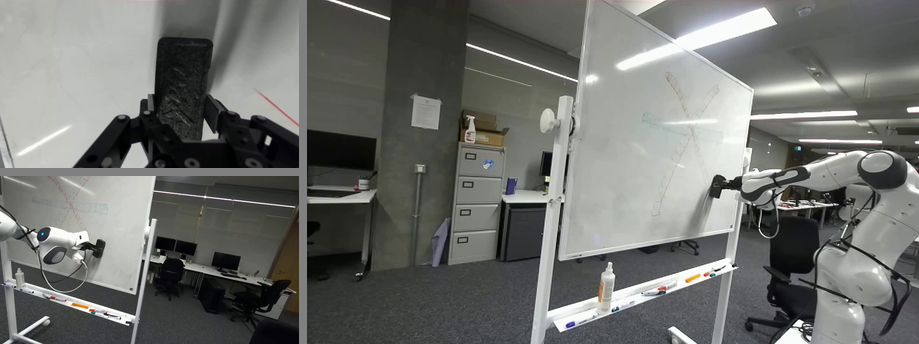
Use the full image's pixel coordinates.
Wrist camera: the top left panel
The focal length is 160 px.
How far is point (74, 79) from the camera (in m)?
0.23
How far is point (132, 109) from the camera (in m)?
0.22
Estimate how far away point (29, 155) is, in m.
0.28
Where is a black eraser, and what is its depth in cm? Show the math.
Location: (183, 70)
Edges: (155, 84), (205, 90)
Size in the image = √((205 − 155)² + (90 − 84)²) = 50 px
Physical size ≈ 4.9 cm
Depth = focal length × physical size ÷ size in the image = 160 × 4.9 ÷ 50 = 15.7 cm
